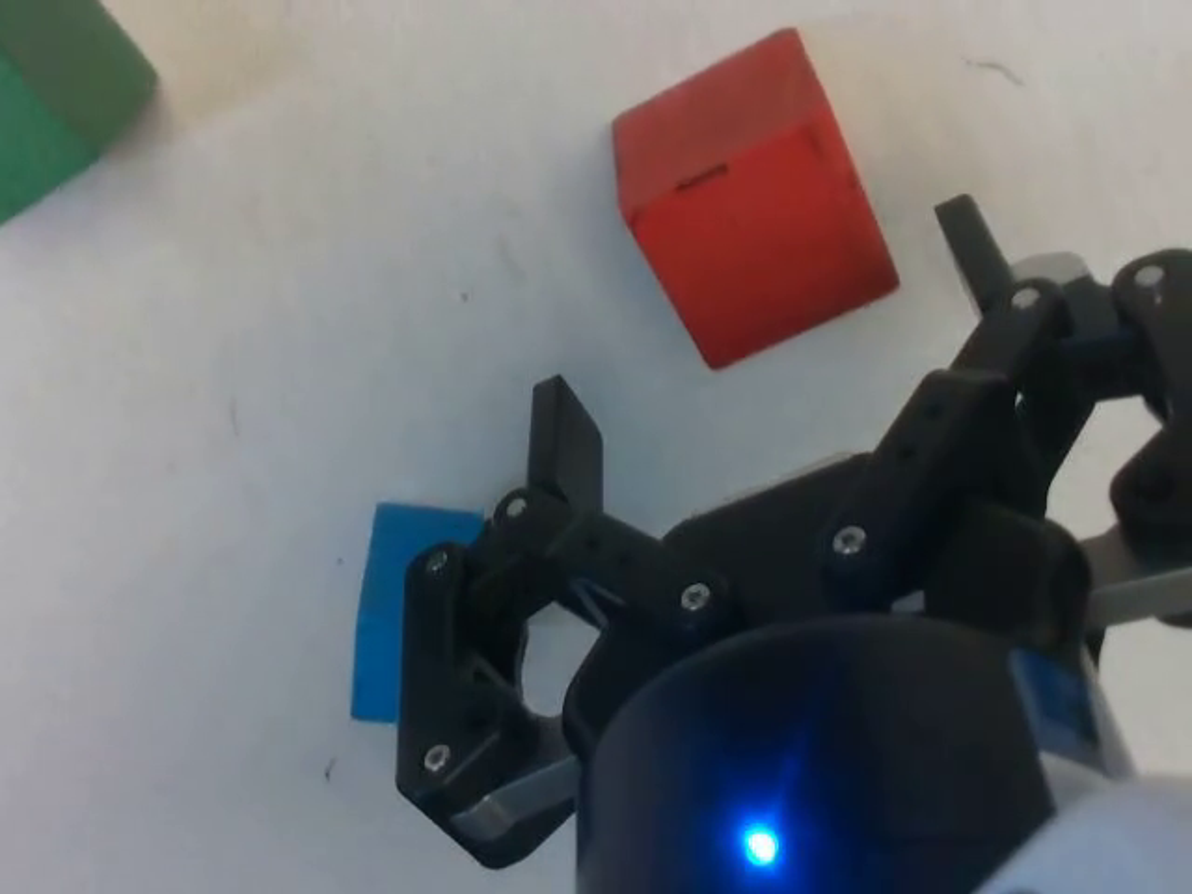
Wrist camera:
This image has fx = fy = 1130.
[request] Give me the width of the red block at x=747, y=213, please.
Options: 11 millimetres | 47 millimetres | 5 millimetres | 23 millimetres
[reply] 47 millimetres
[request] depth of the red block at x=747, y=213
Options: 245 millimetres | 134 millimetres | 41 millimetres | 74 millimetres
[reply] 245 millimetres
